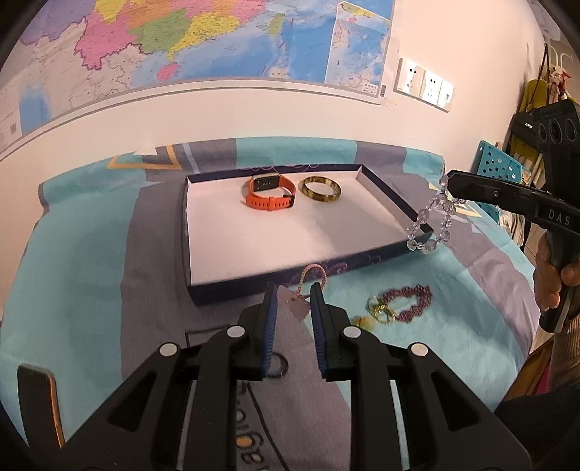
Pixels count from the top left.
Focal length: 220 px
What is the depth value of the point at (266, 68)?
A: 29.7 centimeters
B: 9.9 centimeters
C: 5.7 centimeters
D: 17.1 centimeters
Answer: A: 29.7 centimeters
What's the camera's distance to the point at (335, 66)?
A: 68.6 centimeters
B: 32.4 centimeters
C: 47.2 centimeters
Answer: B: 32.4 centimeters
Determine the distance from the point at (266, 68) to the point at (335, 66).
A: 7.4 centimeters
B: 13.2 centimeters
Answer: B: 13.2 centimeters
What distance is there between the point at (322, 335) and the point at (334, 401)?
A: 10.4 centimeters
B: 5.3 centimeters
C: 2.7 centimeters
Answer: A: 10.4 centimeters
